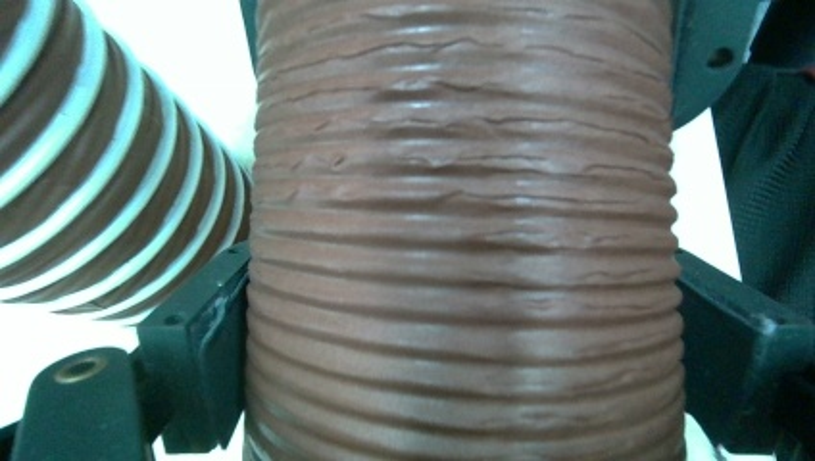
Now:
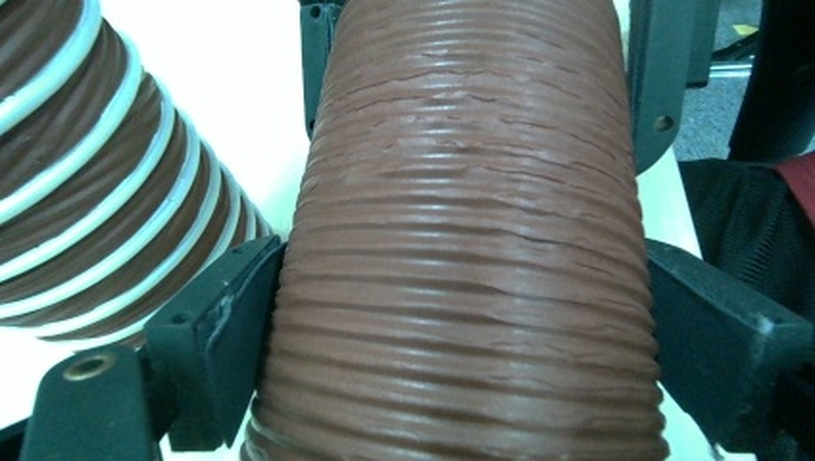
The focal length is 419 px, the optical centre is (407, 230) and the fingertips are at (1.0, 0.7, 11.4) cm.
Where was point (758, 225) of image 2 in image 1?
[780, 137]
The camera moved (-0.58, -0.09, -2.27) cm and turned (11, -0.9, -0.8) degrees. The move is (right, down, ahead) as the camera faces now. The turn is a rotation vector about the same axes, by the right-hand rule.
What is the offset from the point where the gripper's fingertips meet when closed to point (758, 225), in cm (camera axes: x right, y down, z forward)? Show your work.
Match in image 1: (780, 137)
Lens distortion: small
Corrected for the turn = (780, 137) rotated by (-11, 0.9, 0.8) degrees = (784, 223)
Shift in x = 784 - 758 = 26 px
Pixels from centre = 784 - 407 = 377 px
Depth = (focal length · move right - pixels from centre · move ahead) / shift = (419 · (-0.58) - 377 · (-2.27)) / 26 = (-243.02 - (-855.79)) / 26 = 612.77 / 26 = 23.6 cm
Right of the camera ≈ 20.0 cm
Down from the camera ≈ -0.3 cm
Offset = (right, down, depth) - fingertips = (20.0, -0.3, 23.6) - (1.0, 0.7, 11.4) = (19.0, -1.0, 12.2) cm
Is that point where the fingertips would close? no
